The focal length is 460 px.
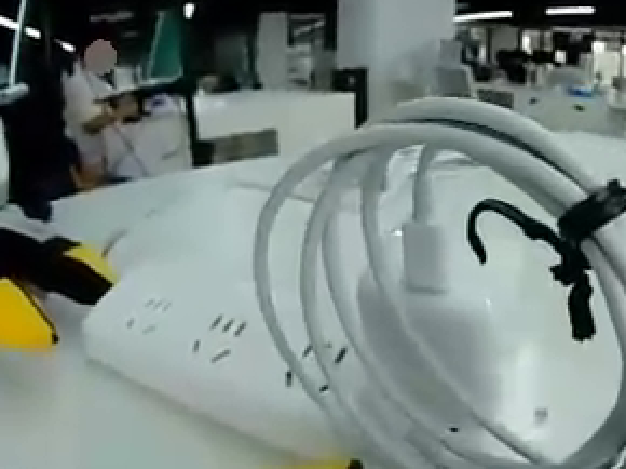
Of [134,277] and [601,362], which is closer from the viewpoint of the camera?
[601,362]

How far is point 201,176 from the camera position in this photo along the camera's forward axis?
618 mm

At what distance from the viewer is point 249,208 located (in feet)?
1.45

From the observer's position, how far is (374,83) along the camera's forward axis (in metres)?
4.54

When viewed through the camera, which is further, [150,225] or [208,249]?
[150,225]

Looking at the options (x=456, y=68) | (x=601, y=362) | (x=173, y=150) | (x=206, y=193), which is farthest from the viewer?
(x=456, y=68)

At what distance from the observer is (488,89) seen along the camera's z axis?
3128 millimetres

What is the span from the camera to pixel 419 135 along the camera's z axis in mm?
71

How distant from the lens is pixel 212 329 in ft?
0.61

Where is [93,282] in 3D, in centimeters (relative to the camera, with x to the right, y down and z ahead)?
(-12.9, 2.4, 24.5)

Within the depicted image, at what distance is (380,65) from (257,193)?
172.69 inches

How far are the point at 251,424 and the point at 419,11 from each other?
4.95 metres

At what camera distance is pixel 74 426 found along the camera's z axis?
0.17m

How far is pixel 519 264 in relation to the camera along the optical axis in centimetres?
27.4

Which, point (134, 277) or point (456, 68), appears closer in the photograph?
point (134, 277)

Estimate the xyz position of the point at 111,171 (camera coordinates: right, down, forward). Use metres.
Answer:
(-0.980, -0.303, 2.040)

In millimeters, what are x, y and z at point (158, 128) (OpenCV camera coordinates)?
(-707, -467, 1945)

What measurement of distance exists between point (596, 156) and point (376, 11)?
427.7 cm

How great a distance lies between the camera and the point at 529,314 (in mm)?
217

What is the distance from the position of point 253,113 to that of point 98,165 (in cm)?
79.5

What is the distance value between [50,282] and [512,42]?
536.9 centimetres

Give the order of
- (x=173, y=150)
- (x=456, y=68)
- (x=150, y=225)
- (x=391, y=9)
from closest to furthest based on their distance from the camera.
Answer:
1. (x=150, y=225)
2. (x=173, y=150)
3. (x=456, y=68)
4. (x=391, y=9)
